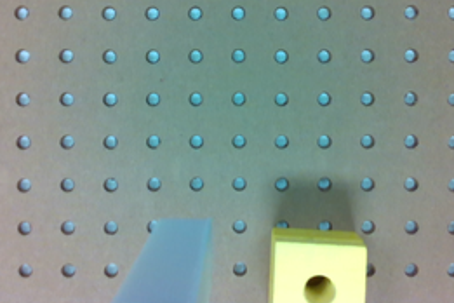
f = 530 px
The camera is 32 cm above the table.
